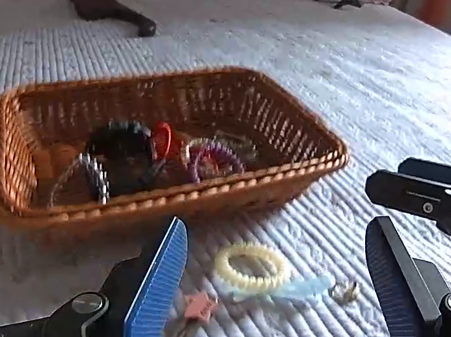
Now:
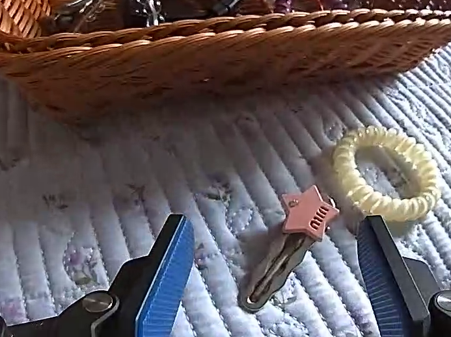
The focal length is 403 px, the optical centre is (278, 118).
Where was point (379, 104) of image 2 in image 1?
[262, 229]
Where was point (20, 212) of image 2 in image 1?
[31, 306]
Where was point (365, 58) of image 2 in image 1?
[253, 199]
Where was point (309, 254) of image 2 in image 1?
[201, 329]
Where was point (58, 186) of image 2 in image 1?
[52, 290]
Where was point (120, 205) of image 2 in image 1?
hidden
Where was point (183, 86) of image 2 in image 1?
[124, 230]
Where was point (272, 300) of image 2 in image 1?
out of view
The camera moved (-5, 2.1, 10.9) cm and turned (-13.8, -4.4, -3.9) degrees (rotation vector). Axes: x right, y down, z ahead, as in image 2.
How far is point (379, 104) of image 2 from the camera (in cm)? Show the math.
In image 1: (262, 229)
Lens distortion: small
With the camera's turn undone = (262, 229) rotated by (13.8, 4.4, 3.9) degrees = (289, 129)
Parallax in x = 289 - 379 = -90 px
Pixels from centre = 289 - 278 = 11 px
Depth = (focal length × move right - pixels from centre × move ahead) / parallax = (403 × (-5) - 11 × 10.9) / (-90) = (-2015 - 119.9) / (-90) = -2134.9 / (-90) = 23.7 cm
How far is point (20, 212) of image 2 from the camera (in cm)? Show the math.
In image 1: (31, 306)
Lens distortion: too large to triangulate
Depth ≈ 13.3 cm
